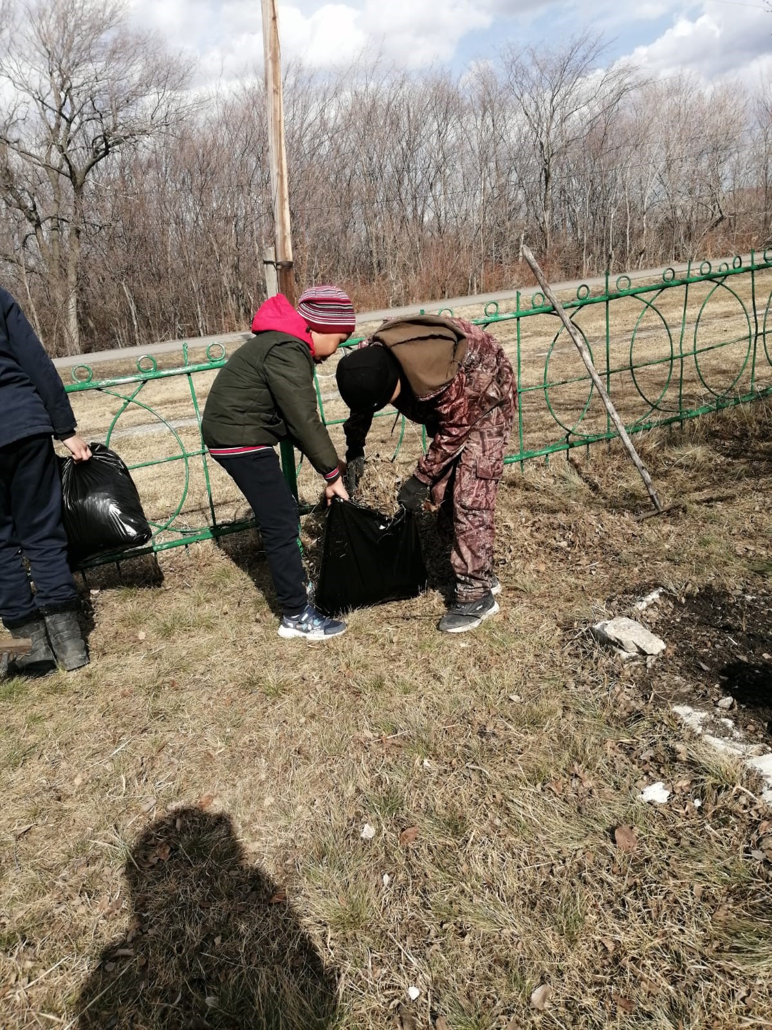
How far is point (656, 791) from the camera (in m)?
2.043
